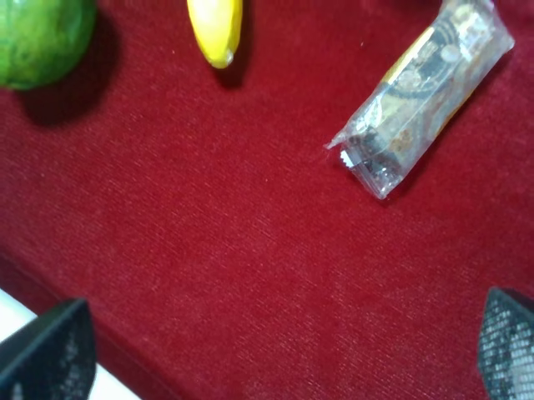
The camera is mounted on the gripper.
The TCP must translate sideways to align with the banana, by 3.3 cm left.
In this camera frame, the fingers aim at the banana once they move up.
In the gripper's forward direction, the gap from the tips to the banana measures 22.1 cm.
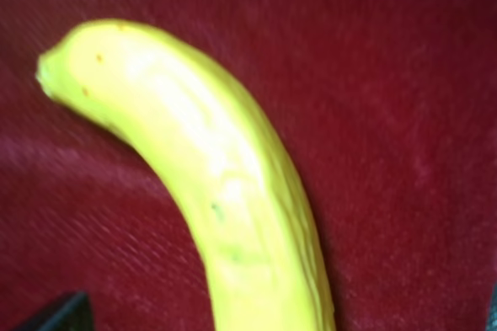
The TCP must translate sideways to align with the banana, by 4.3 cm left.
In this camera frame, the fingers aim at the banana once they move up.
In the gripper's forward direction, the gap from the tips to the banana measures 4.7 cm.
